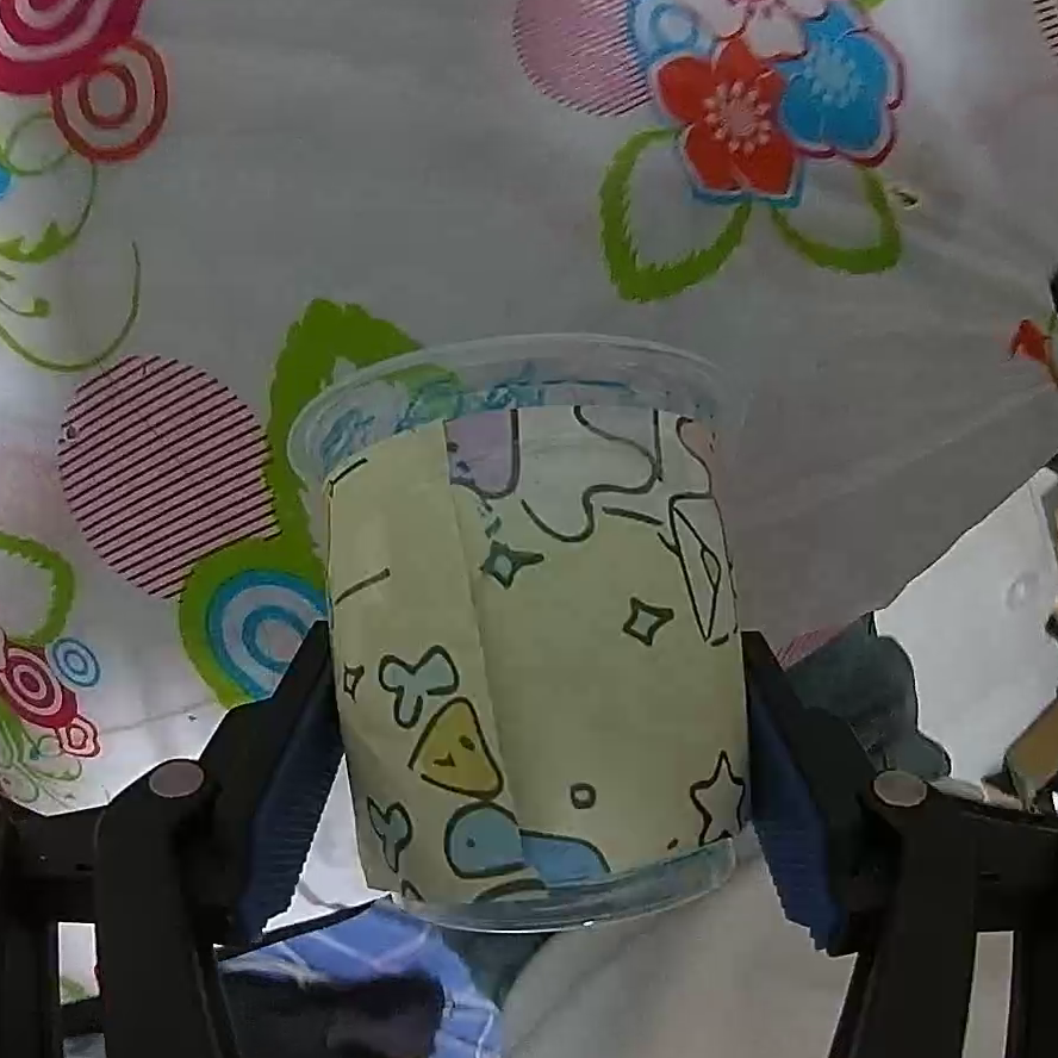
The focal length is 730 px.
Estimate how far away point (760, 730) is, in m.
0.090
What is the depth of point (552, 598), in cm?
8.5
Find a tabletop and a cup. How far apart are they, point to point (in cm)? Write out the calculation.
Tabletop: pixel (403, 93), depth ≈ 14.1 cm
Cup: pixel (542, 632), depth ≈ 8.4 cm
Offset in the image plane ≈ 10.1 cm
Depth offset = 14.1 - 8.4 = 5.7 cm
Straight-line distance = √(offset in the image plane² + depth offset²) = √(10.1² + 5.7²) = 11.6 cm
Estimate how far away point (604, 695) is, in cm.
8.2
